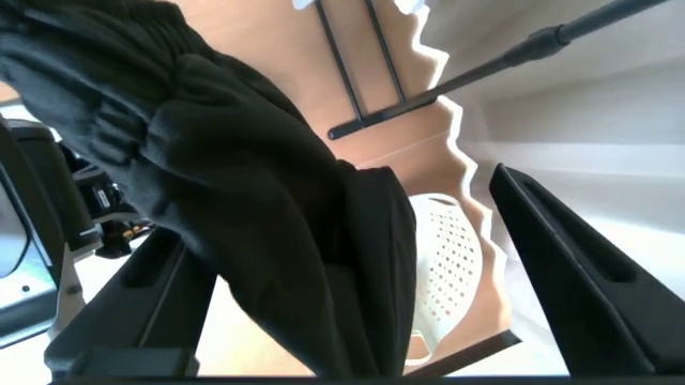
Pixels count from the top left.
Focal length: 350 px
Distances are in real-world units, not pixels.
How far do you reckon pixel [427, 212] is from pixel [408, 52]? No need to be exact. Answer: 54 cm
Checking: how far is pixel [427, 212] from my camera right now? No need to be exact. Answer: 115 cm
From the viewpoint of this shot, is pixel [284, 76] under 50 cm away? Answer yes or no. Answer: no
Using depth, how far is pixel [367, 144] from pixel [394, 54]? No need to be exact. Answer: 31 cm
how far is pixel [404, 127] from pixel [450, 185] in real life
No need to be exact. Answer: 28 cm
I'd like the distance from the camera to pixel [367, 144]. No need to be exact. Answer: 120 cm
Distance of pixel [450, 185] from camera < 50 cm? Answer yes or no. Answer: no
